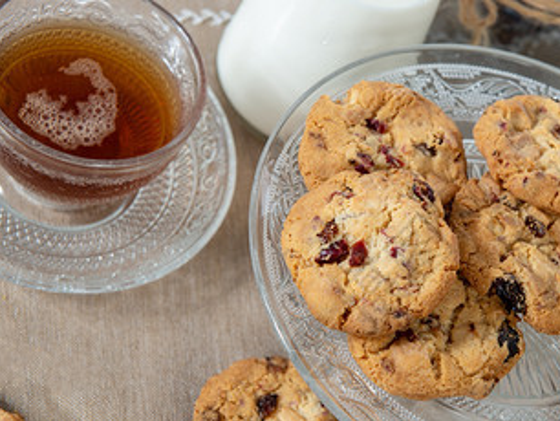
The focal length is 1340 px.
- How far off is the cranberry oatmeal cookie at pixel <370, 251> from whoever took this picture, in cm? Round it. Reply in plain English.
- Looking through the camera, the cranberry oatmeal cookie at pixel <370, 251> is about 56 centimetres away.
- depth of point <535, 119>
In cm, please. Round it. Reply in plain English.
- The estimated depth of point <535, 119> from the camera is 61 centimetres.
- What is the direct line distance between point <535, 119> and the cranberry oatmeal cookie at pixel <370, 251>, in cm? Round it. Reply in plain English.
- Measured in 3D, the distance from point <535, 119> to the cranberry oatmeal cookie at pixel <370, 251> is 11 centimetres.
